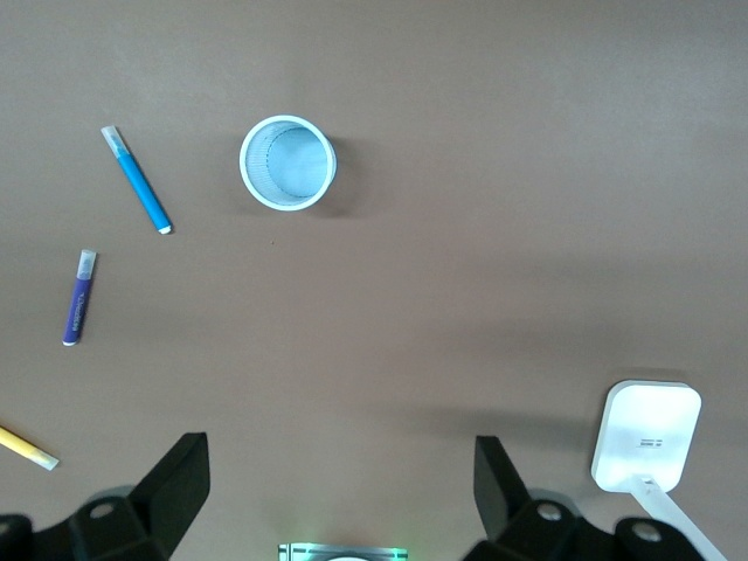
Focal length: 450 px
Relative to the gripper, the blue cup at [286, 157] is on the left.
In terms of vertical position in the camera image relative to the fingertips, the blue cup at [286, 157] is further up.
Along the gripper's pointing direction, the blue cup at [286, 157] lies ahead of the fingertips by 14.9 inches.
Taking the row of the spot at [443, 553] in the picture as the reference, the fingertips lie above it.
